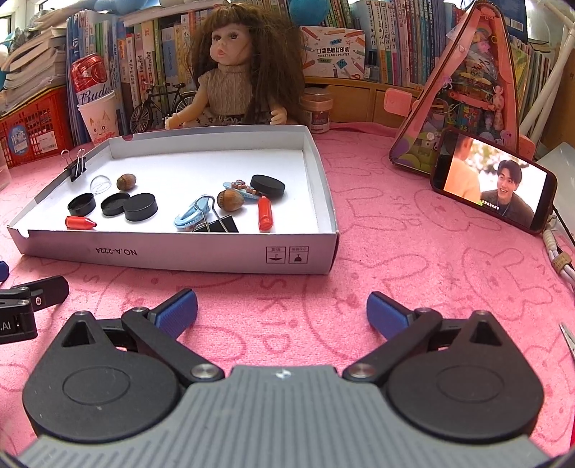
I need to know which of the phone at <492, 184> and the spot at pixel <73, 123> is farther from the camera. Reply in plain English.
Of the pair the phone at <492, 184> and the spot at pixel <73, 123>, the one farther out is the spot at pixel <73, 123>.
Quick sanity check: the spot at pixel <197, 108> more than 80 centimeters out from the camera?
Nope
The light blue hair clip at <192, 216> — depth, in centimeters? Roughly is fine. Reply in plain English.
The estimated depth of the light blue hair clip at <192, 216> from the camera is 21 centimeters.
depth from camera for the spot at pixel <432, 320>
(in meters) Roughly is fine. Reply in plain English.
From where the picture was taken, the spot at pixel <432, 320> is about 0.08 meters away.
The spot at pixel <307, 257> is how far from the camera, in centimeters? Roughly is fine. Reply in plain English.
The spot at pixel <307, 257> lies at roughly 17 centimeters from the camera.
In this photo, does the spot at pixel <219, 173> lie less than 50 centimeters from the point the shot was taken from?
Yep
